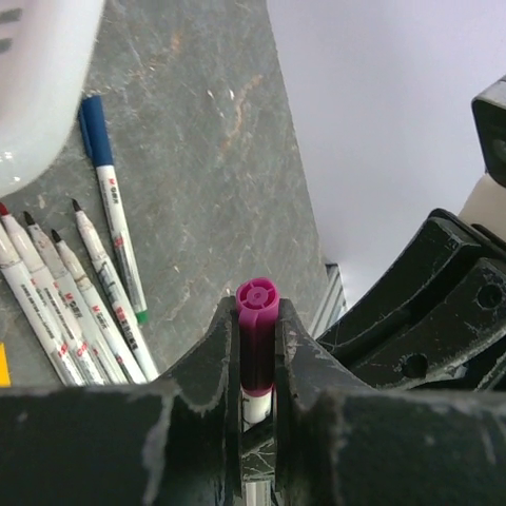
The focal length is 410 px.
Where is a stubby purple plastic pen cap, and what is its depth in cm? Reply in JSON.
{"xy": [257, 297], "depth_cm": 11.6}
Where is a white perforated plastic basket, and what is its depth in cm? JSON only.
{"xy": [4, 62], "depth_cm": 10.1}
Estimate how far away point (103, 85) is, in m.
0.261
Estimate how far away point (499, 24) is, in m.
0.505
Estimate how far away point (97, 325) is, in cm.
22.9
